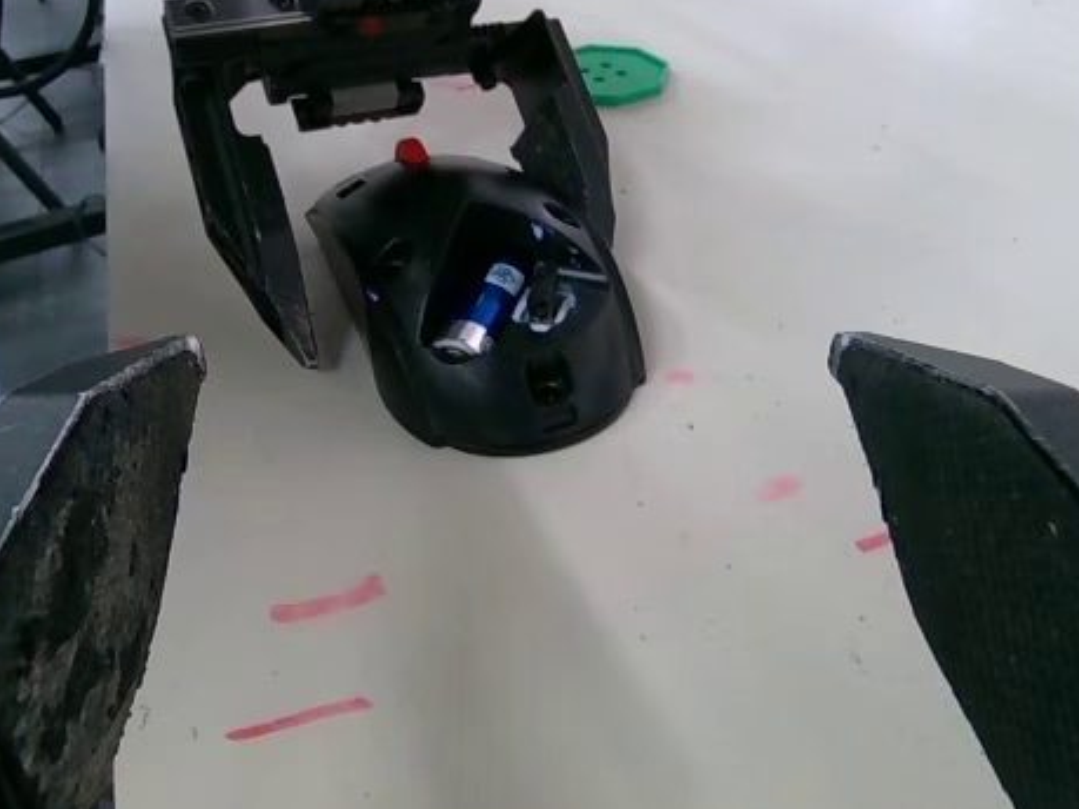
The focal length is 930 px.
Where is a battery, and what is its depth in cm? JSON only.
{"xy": [468, 337], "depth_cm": 18.9}
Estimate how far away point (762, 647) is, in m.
0.142
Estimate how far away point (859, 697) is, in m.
0.133
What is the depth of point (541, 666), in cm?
14.3
